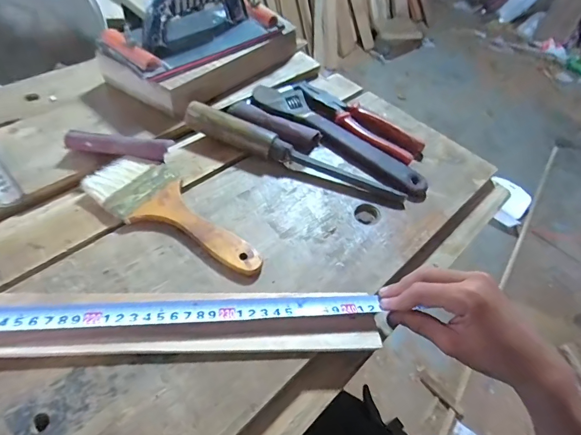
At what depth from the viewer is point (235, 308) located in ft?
0.98

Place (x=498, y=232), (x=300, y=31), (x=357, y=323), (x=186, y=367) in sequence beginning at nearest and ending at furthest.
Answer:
(x=186, y=367) → (x=357, y=323) → (x=498, y=232) → (x=300, y=31)

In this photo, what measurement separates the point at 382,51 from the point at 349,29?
24.8 cm

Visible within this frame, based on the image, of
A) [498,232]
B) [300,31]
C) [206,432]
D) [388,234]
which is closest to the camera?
[206,432]

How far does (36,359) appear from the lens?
0.27 metres

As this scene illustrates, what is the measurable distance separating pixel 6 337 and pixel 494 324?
1.134 ft

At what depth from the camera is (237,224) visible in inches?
14.23

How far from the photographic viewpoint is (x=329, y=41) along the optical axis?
2.10 m

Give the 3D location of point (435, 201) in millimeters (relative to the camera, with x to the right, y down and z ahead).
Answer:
(160, -17, 409)

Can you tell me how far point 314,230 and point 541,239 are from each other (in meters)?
1.50

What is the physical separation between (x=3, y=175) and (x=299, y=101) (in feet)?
1.09

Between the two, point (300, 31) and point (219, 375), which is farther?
point (300, 31)

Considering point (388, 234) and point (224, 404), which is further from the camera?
point (388, 234)

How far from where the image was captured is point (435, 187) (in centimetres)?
42.1

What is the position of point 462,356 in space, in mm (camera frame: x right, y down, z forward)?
(127, 103, 276)

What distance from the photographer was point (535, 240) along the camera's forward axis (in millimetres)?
1504

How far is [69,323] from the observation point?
0.28m

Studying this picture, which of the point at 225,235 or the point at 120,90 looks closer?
the point at 225,235

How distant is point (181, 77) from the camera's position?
436 millimetres

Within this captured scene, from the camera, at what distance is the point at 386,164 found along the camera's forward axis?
42.4 centimetres

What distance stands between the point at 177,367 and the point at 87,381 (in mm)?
61

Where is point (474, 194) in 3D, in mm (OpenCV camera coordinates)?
(211, -26, 427)

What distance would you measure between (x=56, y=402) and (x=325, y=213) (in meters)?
0.27
